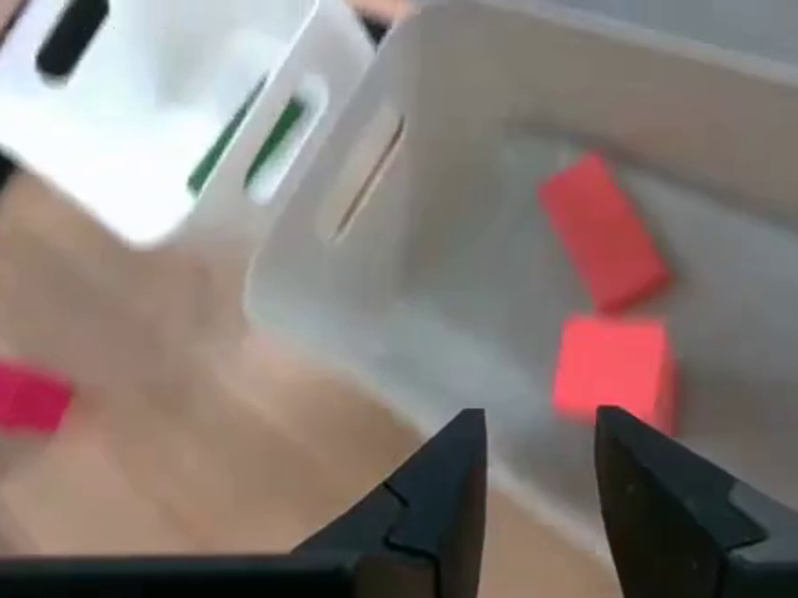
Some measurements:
<question>Compared with the jaws, is the red block at column 622, row 272 on the left or the right?</question>
<answer>right</answer>
<question>How far from the camera would you say the red block at column 622, row 272 is (inches)? A rough figure will do.</question>
<answer>approximately 9 inches</answer>
